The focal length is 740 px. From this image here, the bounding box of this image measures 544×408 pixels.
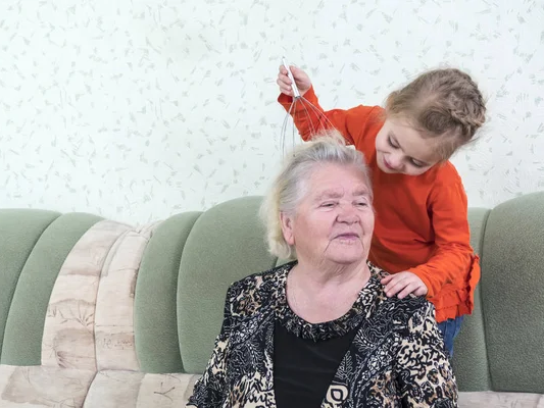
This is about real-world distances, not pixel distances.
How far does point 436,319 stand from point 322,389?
33cm

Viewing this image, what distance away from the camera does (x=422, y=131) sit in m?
1.51

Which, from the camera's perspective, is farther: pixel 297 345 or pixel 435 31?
pixel 435 31

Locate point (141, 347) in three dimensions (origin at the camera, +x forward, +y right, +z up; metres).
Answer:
(2.11, -0.37, -0.41)

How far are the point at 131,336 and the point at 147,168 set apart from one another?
657mm

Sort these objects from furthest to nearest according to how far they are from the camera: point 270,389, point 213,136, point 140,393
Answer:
point 213,136 > point 140,393 > point 270,389

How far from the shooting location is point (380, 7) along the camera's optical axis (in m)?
2.21

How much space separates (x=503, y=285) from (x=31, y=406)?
4.44ft

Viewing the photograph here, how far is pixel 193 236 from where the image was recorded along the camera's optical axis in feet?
7.02

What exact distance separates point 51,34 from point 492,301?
1.76 metres

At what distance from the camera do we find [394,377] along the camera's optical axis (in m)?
1.49

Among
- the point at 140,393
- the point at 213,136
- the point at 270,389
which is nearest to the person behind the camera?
the point at 270,389

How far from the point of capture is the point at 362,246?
5.15 feet

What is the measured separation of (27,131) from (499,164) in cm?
164

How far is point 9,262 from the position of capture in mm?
2300

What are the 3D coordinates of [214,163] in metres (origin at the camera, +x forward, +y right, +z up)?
(2.46, -0.19, 0.13)

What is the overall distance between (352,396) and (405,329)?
0.17 metres

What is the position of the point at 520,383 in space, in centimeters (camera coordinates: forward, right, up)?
(177, 59, -43)

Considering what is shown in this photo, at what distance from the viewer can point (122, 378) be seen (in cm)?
212

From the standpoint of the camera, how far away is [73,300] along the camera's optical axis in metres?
2.20

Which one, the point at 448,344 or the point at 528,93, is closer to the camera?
the point at 448,344

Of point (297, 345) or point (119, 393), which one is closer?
point (297, 345)

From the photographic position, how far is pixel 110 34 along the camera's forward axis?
2.56 meters
